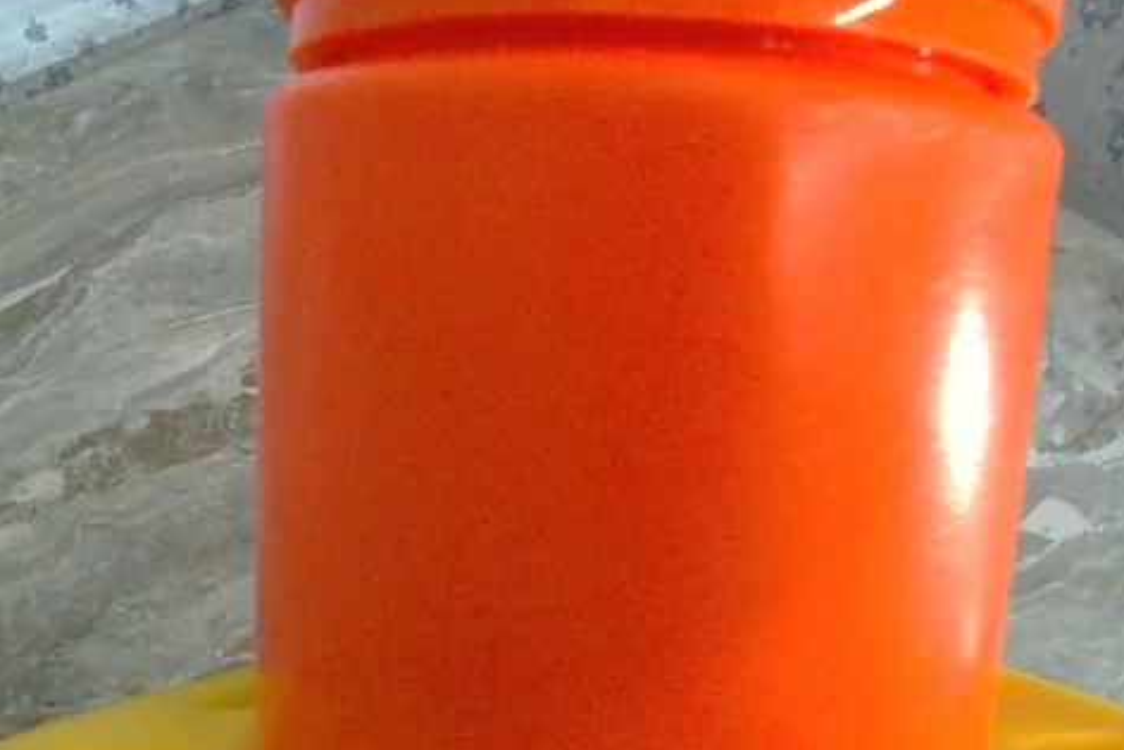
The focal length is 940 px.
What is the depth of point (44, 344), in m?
0.368
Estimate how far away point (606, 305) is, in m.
0.047
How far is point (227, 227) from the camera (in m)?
0.426
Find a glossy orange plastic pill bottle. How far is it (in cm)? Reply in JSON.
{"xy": [641, 448], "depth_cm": 4.8}
